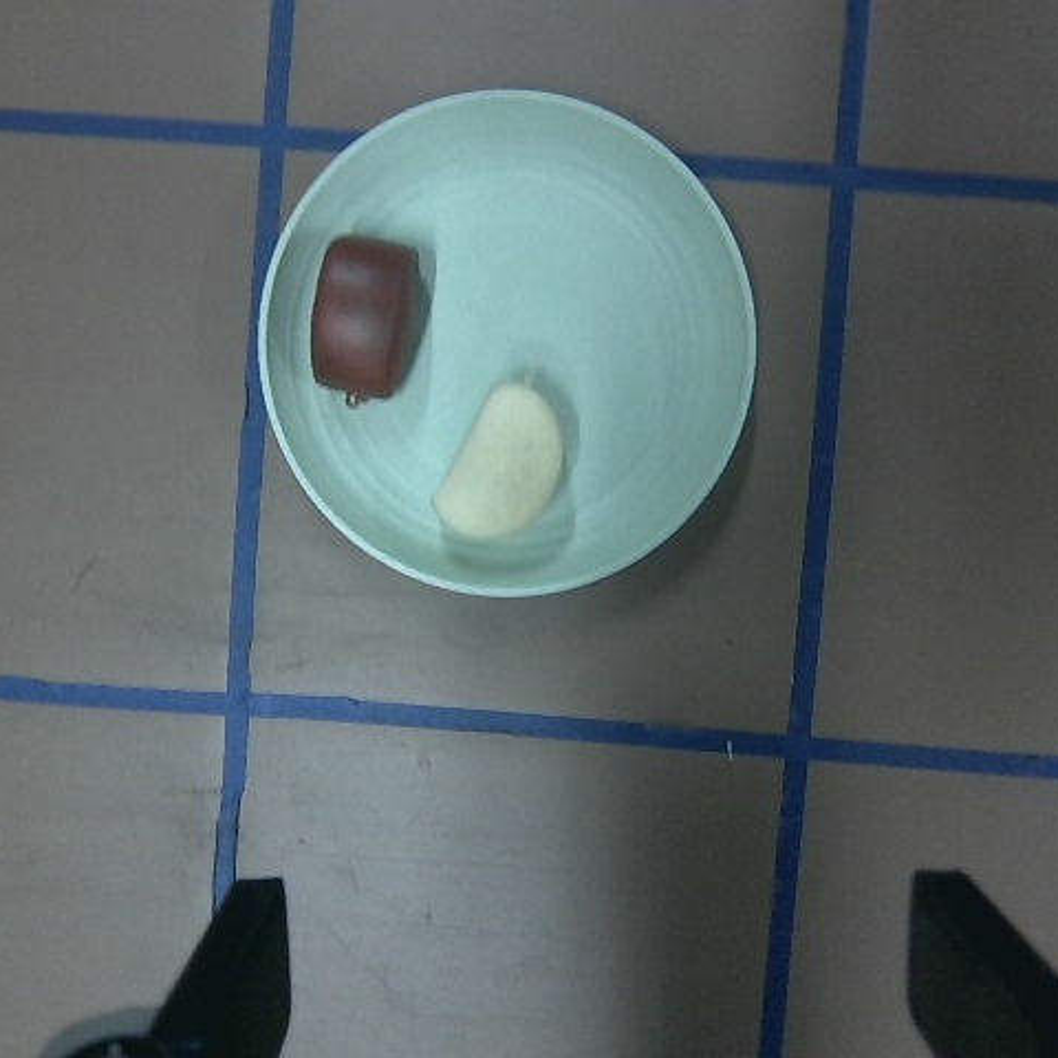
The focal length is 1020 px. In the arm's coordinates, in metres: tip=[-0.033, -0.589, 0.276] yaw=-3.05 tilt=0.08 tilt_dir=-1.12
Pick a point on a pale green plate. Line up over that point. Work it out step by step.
Pale green plate: at (583, 270)
Spot straight below the gripper: (561, 647)
Offset right in the image ~ 0.010 m
Offset up in the image ~ 0.161 m
Image right, in the arm's axes = (cos(yaw), sin(yaw)) = (cos(-3.05), sin(-3.05)) = (-0.996, -0.091)
Image up, in the arm's axes = (-sin(yaw), cos(yaw)) = (0.091, -0.996)
Move = offset right * image right + offset up * image up = 0.010 * (-0.996, -0.091) + 0.161 * (0.091, -0.996) = (0.005, -0.161) m
Goal = tip + move = (-0.033, -0.589) + (0.005, -0.161) = (-0.028, -0.750) m
Length of the move = sqrt(0.005**2 + (-0.161)**2) = 0.161 m
Lined up to begin with (within 0.02 m)? 0.161 >= 0.02, so no
